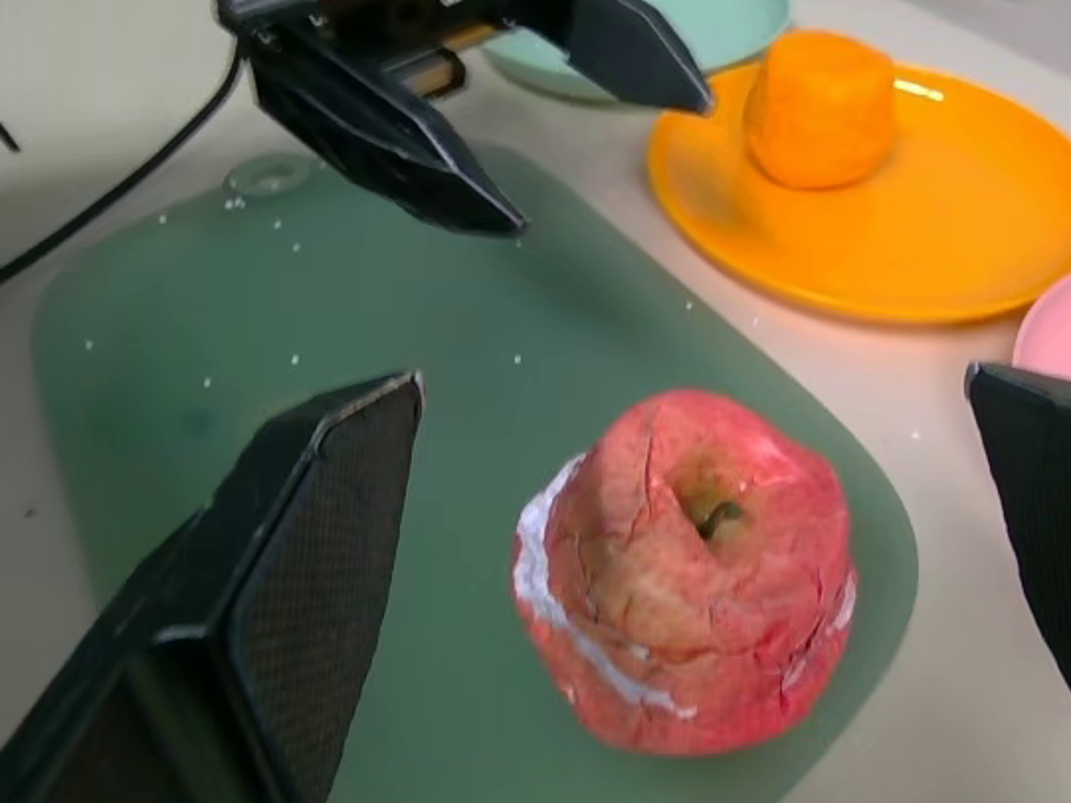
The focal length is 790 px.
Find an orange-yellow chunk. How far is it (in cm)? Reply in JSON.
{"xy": [822, 105], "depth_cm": 33.4}
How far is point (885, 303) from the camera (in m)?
0.300
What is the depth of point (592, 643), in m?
0.157
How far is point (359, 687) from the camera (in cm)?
7.7
